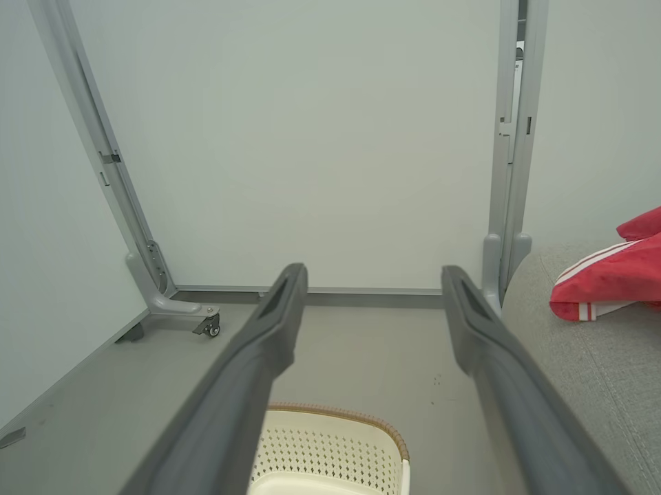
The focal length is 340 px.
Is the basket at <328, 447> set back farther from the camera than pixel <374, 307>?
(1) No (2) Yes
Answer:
1
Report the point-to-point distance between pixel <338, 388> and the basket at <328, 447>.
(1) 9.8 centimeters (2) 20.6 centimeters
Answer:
2
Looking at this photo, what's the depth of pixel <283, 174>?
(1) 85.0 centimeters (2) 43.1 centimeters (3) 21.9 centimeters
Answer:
1
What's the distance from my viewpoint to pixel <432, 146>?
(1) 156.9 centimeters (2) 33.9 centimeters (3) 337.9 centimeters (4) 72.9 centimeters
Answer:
4
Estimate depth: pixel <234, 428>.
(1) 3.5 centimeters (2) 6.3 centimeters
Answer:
2
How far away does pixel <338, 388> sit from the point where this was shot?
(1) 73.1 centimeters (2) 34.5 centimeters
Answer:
1
